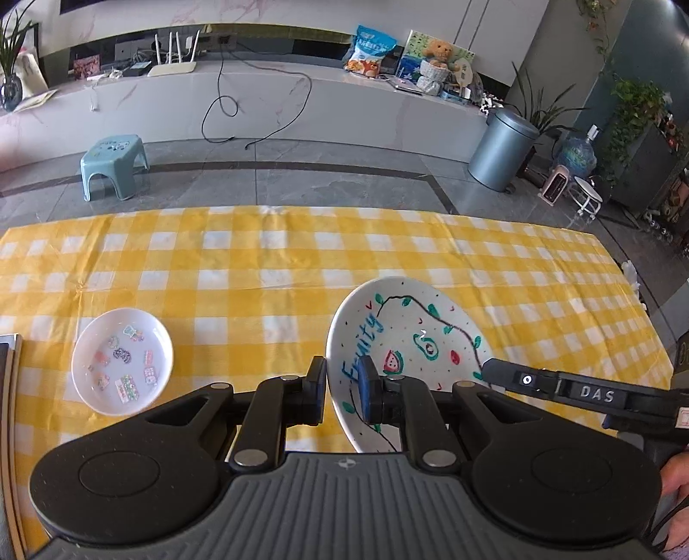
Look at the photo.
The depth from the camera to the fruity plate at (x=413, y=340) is 20.2 centimeters.
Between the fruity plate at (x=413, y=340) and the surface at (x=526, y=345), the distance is 22.0 centimeters.
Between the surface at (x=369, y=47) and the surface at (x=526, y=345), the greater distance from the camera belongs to the surface at (x=369, y=47).
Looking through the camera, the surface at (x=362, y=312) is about 18.7 centimeters away.
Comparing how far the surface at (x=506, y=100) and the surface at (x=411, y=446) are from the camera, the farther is the surface at (x=506, y=100).
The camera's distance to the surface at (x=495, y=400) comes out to 8.5 centimeters.
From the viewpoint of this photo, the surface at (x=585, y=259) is 51.7 centimeters away.
